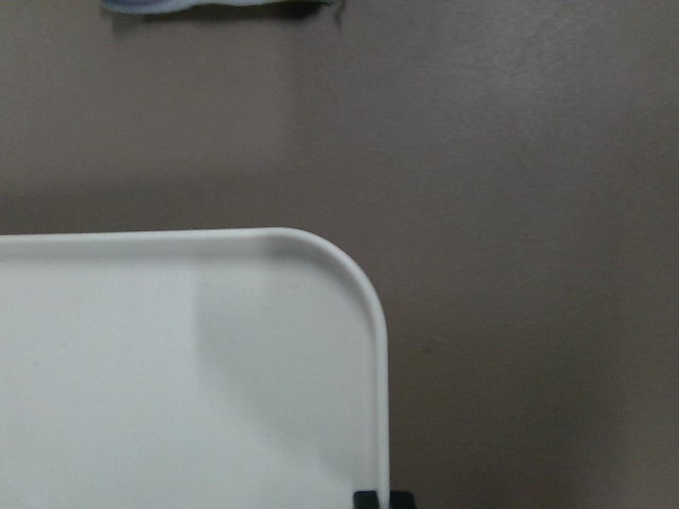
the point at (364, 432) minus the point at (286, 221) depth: -2 inches
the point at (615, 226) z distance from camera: 8 inches
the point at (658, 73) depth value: 8 inches
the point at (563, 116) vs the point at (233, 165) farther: the point at (233, 165)
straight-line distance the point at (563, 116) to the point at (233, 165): 6 inches
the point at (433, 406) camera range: 8 inches
